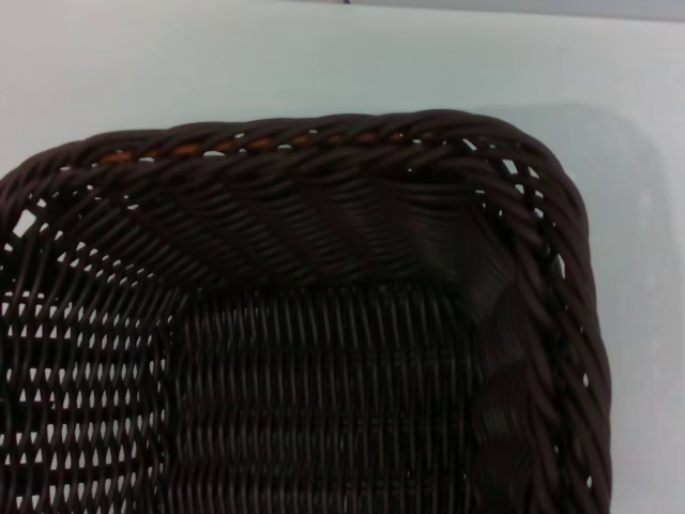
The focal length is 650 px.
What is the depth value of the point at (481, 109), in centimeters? Depth: 29.6 centimeters.
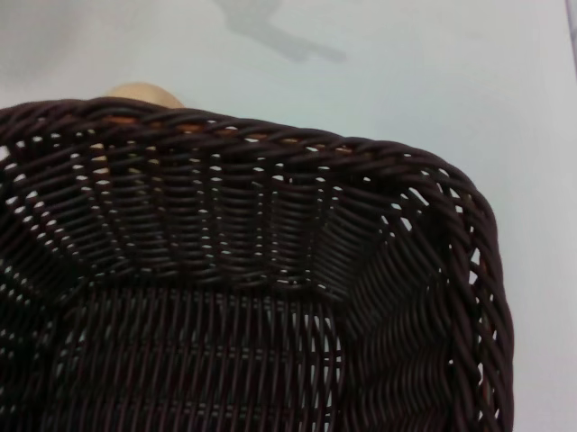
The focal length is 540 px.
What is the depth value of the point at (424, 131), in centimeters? Depth: 38.7 centimeters.
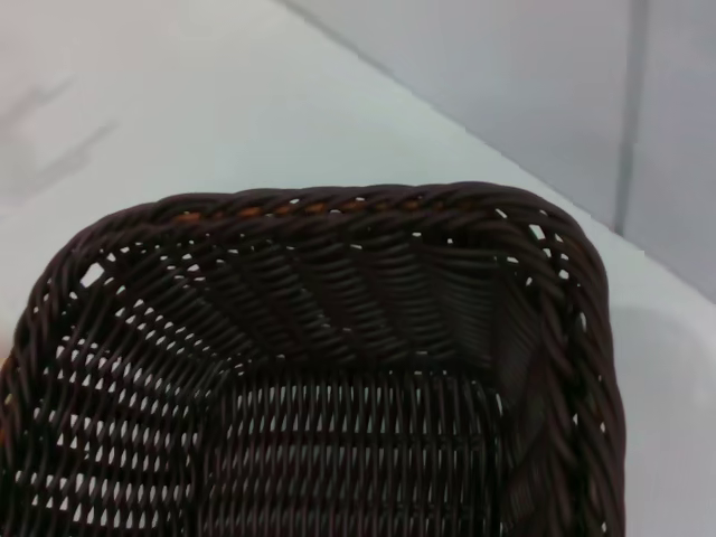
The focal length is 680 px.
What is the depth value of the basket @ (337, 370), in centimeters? Depth: 34.2 centimeters.
